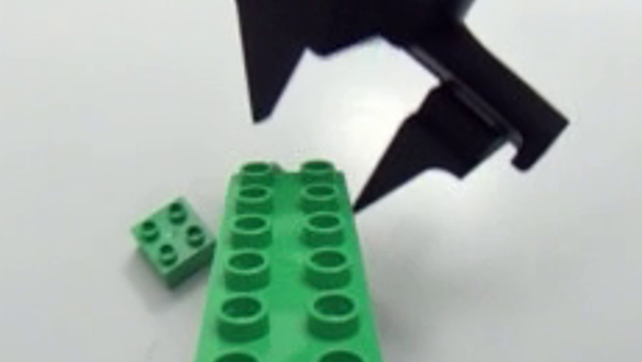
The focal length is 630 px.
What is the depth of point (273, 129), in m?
0.355
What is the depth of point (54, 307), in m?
0.304
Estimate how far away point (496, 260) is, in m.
0.317
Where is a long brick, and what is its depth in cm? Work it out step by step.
Pixel: (290, 285)
Edge pixels: (201, 328), (376, 328)
Span in pixels = 376 - 201 = 175 px
Physical span ≈ 3.1 cm
Depth = focal length · physical span / span in pixels = 630 · 3.1 / 175 = 11.2 cm
